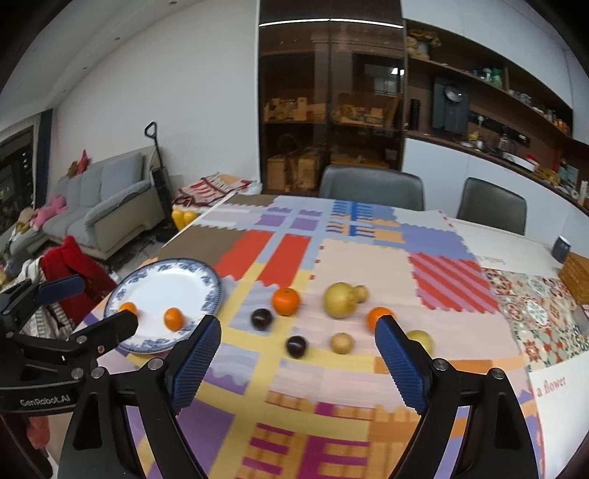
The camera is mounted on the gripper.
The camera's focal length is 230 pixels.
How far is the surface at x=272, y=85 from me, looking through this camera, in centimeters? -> Looks like 112.6 cm.
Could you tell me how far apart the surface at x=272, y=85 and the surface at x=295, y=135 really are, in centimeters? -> About 37.4 cm.
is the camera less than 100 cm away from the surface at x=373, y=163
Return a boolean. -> false
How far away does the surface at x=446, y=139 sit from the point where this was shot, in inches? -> The depth is 46.0 in.
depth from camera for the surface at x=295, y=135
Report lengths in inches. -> Maybe 50.8 in.
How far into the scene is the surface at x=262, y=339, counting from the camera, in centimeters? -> Roughly 27.9 cm from the viewpoint.
